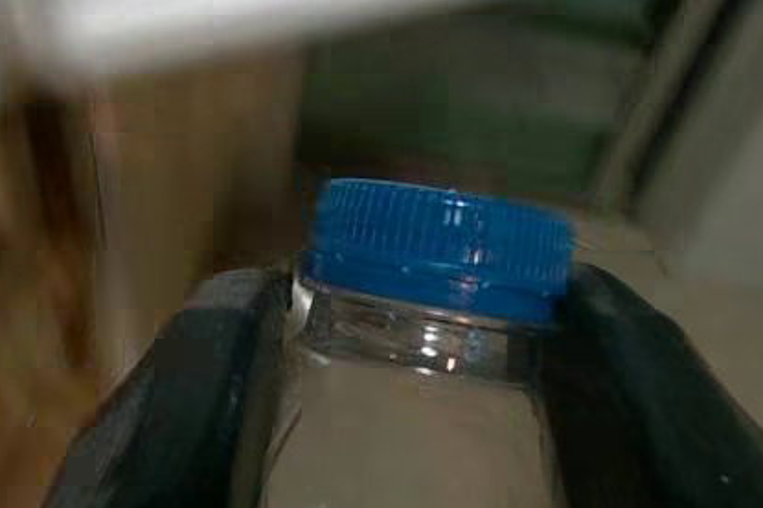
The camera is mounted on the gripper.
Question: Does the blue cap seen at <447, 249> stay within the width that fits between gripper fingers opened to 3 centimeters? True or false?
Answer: true

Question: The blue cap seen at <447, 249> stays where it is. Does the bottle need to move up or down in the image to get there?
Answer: up

